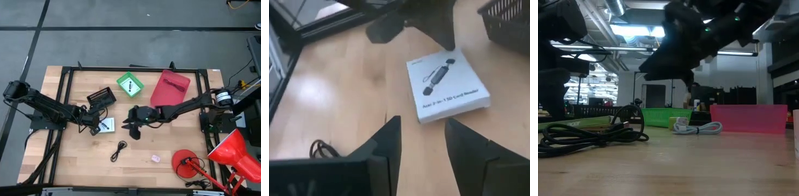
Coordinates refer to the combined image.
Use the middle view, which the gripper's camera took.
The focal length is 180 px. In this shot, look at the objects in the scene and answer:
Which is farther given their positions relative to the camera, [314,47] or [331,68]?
[314,47]

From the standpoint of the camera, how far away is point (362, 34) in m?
0.410

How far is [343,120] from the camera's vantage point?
0.282 metres

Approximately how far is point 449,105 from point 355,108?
5.98 inches

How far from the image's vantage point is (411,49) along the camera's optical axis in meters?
0.322

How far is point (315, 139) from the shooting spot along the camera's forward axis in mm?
279

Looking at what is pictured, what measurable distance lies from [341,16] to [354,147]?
350mm

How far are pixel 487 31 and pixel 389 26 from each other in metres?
0.148

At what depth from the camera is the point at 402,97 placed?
0.877ft

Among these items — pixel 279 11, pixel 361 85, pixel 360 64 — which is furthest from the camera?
pixel 279 11

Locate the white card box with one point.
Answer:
(449, 83)

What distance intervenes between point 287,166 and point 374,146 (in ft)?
0.114

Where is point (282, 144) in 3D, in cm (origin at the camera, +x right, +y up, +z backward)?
(-18.7, -7.5, -29.8)

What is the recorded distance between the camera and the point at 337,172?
0.116ft

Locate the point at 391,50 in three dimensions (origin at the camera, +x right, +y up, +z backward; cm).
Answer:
(-1.4, 9.0, -34.0)

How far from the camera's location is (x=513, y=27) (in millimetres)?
209

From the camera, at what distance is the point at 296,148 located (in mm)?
283

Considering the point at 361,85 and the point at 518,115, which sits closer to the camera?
the point at 518,115
